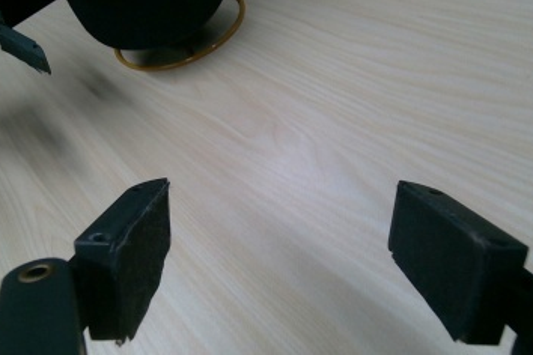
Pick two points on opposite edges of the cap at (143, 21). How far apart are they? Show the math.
Physical size: about 12.3 cm
Edge pixels: (80, 21), (207, 21)
Size in the image = 207 - 80 = 127 px
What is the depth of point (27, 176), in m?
0.304
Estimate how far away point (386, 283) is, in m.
0.183
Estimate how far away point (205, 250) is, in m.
0.220
